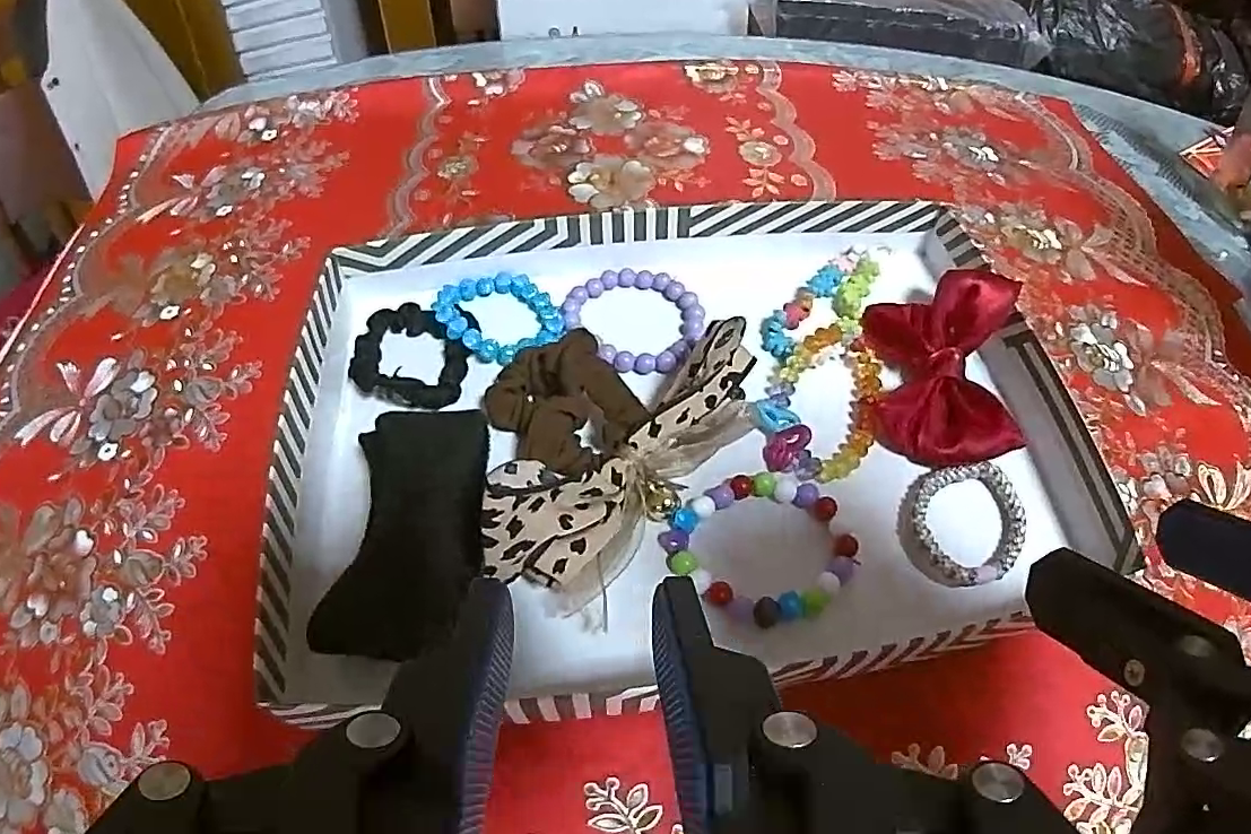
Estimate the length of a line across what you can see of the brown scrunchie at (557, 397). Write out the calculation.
True size ≈ 4.9 cm
Opposite edges: (517, 442), (613, 367)
Size in the image = √((613 - 517)² + (442 - 367)²) = 122 px
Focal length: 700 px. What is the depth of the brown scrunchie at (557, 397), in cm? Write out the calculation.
Distance = focal length · true size / size in the image = 700 · 4.9 / 122 = 28.1 cm
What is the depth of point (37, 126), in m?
0.819
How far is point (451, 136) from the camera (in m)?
0.463
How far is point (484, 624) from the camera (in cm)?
10.9
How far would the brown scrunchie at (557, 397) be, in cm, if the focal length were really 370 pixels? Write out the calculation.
Distance = focal length · true size / size in the image = 370 · 4.9 / 122 = 14.9 cm
